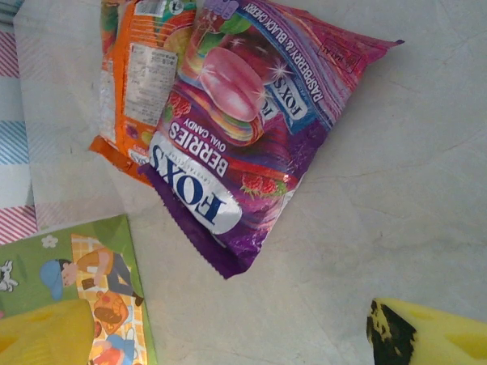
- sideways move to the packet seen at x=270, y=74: 2.3 cm right
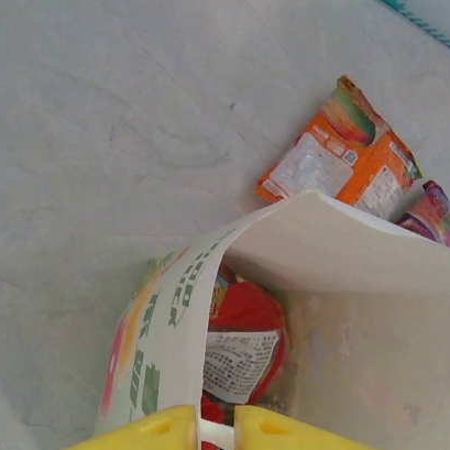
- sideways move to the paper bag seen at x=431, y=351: 10.1 cm right
